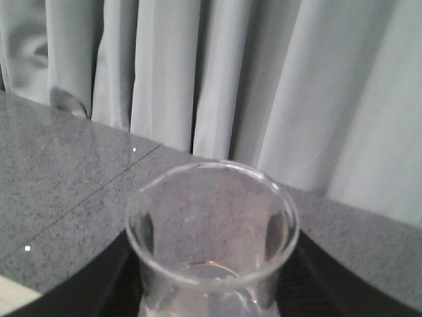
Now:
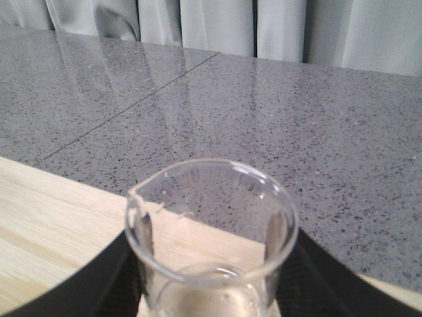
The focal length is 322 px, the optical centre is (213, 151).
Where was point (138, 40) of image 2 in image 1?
[89, 118]
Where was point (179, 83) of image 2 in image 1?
[124, 178]
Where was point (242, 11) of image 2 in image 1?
[184, 118]
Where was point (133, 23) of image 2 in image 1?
[86, 104]
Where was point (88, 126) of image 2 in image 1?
[43, 223]
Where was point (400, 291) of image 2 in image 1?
out of view
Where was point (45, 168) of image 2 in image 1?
[5, 269]
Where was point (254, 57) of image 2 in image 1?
[190, 153]
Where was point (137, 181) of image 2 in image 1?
hidden
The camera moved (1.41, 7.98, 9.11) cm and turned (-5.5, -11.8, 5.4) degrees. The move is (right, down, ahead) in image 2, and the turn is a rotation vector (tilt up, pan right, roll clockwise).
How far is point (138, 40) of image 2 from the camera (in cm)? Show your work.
Same point in image 1: (89, 118)
Lens distortion: small
Without the rotation = (89, 118) rotated by (5.5, 11.8, -5.4) degrees = (156, 97)
Disparity in y = 97 - 40 = 57 px
Pixels from centre = 97 - 151 = -54 px
Depth = (focal length × move down - pixels from centre × move ahead) / disparity = (322 × 7.98 - (-54) × 9.11) / 57 = (2569.56 - (-491.94)) / 57 = 3061.5 / 57 = 53.7 cm
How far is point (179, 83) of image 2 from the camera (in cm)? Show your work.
Same point in image 1: (124, 178)
Lens distortion: small
Without the rotation = (124, 178) rotated by (5.5, 11.8, -5.4) degrees = (194, 151)
Disparity in y = 151 - 83 = 68 px
Pixels from centre = 151 - 151 = 0 px
Depth = (focal length × move down - pixels from centre × move ahead) / disparity = (322 × 7.98 - 0 × 9.11) / 68 = (2569.56 - 0) / 68 = 2569.56 / 68 = 37.8 cm
